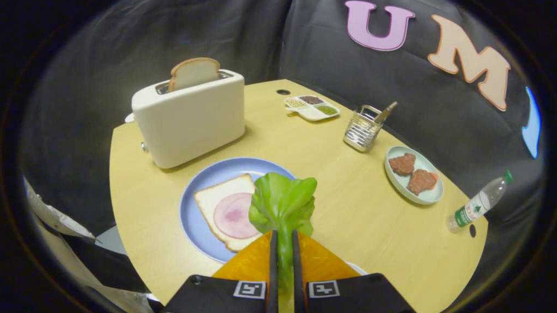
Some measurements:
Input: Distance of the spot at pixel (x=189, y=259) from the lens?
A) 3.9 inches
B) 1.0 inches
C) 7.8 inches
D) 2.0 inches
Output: C
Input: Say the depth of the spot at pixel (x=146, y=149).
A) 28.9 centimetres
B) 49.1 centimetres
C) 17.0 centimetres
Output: A
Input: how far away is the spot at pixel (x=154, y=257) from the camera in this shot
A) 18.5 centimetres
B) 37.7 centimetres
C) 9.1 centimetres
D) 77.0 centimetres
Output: A
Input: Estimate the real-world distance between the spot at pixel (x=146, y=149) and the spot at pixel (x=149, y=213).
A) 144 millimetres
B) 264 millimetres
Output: A
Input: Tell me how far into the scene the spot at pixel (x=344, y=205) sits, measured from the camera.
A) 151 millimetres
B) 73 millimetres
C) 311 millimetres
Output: C
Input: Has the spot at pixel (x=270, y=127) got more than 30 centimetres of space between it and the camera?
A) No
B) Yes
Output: B
